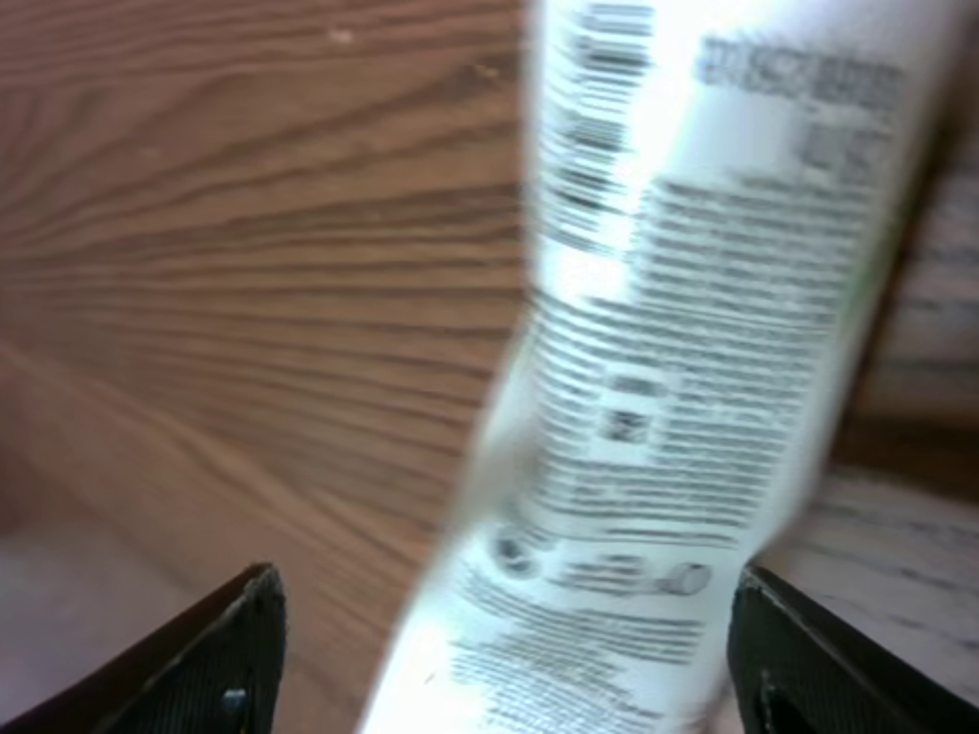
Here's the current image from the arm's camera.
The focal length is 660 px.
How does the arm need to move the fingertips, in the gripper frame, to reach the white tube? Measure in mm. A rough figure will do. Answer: right: 29 mm, then up: 66 mm, then forward: 17 mm
